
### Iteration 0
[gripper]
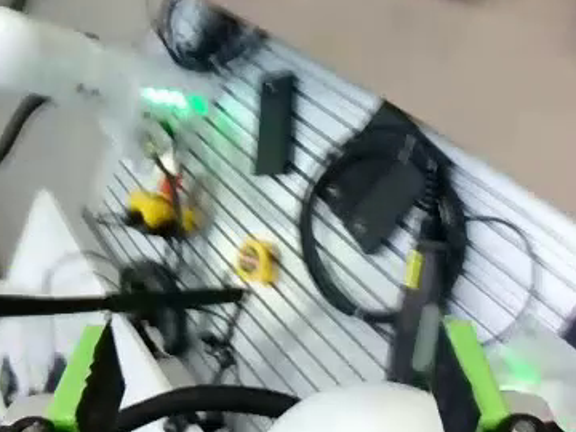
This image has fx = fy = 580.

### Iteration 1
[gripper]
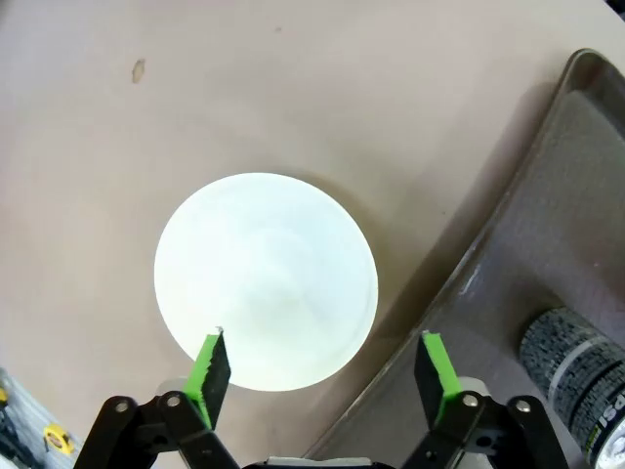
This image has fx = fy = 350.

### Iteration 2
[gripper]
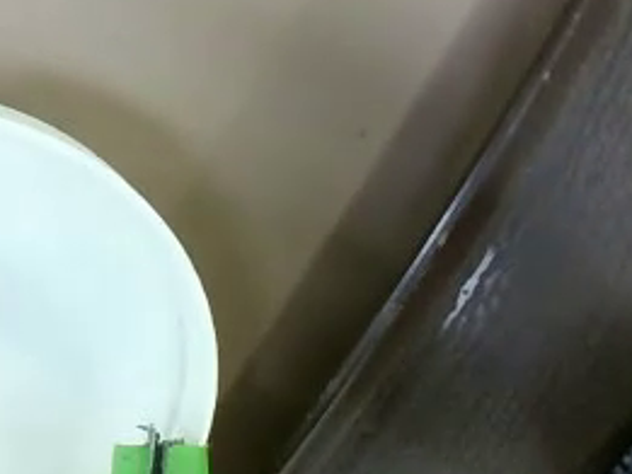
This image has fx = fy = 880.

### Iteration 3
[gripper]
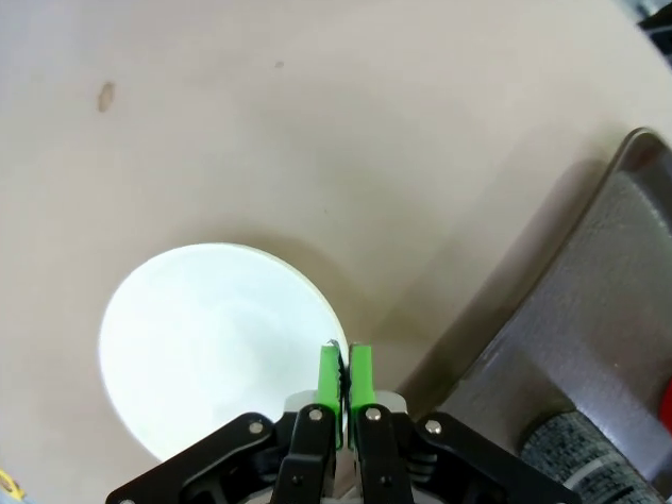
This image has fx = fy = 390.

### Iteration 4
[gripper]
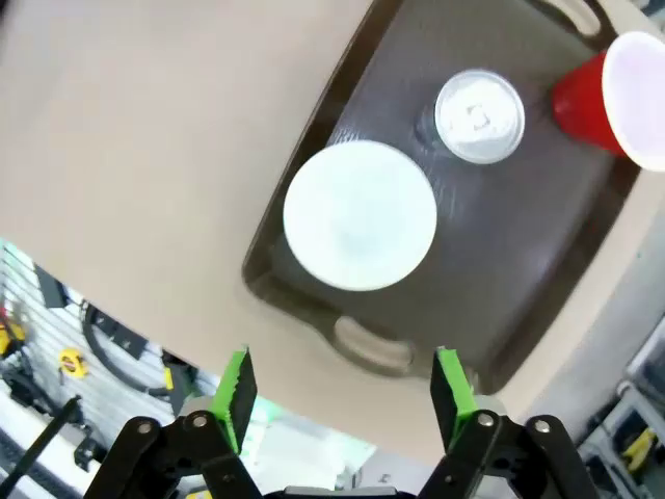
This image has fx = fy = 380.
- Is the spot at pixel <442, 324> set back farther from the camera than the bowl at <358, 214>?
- Yes
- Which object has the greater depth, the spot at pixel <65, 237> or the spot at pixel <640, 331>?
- The spot at pixel <640, 331>
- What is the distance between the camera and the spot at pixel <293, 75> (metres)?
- ~0.30 m
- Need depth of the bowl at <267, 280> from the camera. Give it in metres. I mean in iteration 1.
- ~0.17 m
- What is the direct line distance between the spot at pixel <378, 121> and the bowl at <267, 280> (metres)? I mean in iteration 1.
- ~0.11 m
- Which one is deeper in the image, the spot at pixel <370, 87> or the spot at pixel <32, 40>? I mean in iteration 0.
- The spot at pixel <32, 40>
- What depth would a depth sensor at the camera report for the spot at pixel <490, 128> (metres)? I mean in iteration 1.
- ~0.19 m
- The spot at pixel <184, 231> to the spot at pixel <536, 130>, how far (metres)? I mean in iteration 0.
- ~0.60 m
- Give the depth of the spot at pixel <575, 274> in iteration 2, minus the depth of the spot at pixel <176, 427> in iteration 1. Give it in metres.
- 0.11 m
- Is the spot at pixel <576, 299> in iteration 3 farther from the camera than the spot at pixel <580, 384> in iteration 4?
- No
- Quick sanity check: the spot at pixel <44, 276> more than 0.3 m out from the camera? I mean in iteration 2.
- No
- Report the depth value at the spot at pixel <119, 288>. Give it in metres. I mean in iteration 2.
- ~0.15 m
